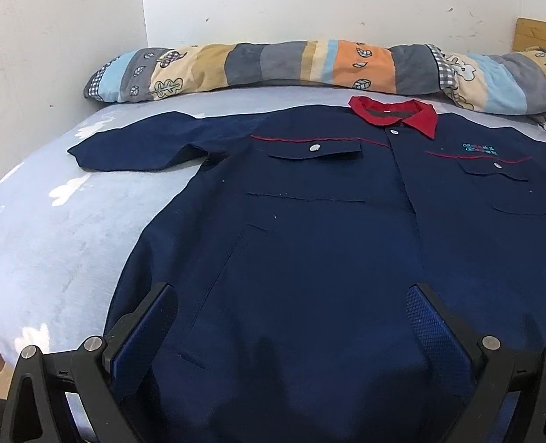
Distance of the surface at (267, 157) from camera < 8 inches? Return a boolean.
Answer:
false
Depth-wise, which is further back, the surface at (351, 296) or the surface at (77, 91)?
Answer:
It would be the surface at (77, 91).
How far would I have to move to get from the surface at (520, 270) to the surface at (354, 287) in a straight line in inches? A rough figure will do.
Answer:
My estimate is 6 inches.
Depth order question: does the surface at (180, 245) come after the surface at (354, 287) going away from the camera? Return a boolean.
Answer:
true
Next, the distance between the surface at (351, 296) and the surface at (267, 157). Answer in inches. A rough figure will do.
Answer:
That's roughly 9 inches.
